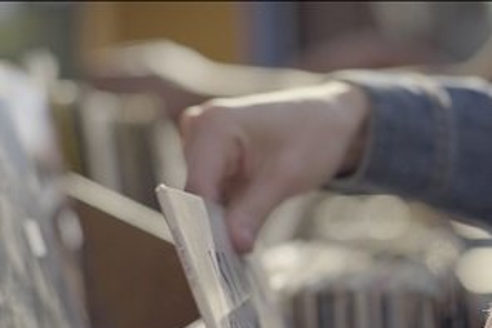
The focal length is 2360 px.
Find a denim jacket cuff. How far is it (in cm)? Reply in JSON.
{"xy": [401, 135], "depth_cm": 192.6}
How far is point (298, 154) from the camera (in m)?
1.85
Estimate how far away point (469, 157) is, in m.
1.98
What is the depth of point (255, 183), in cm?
182.3
